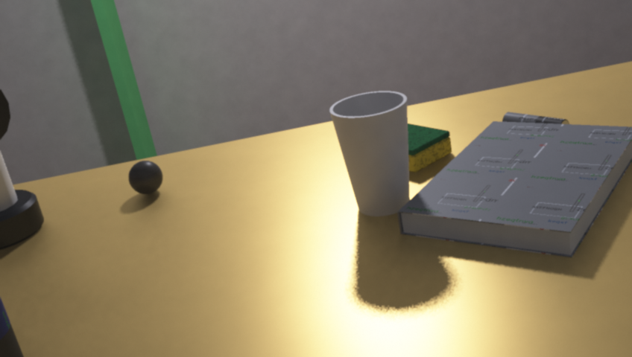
Prompt: Would you say the ball seen at <145, 177> is behind the book seen at <523, 187>, depth-wise, from the camera's view? Answer yes or no.
Response: yes

Prompt: What's the length of the vector from the book seen at <523, 187> to the point at <420, 253>?
Response: 11.1 cm

Prompt: What is the distance between the camera and the cup seen at <375, 149>?
Response: 68.3 cm

Prompt: Which is nearer to the camera, would you say: the point at <502, 150> or the point at <455, 234>?
Response: the point at <455, 234>

Prompt: i need the depth for the point at <178, 309>
Response: 62.7 cm

Prompt: The ball seen at <145, 177> from the cup seen at <375, 149>, distance?
Response: 29.5 cm

Prompt: what is distance of the point at <566, 190> to the camera
Response: 64.8 cm

Prompt: Range to the point at <420, 253>?
Response: 63.9 cm

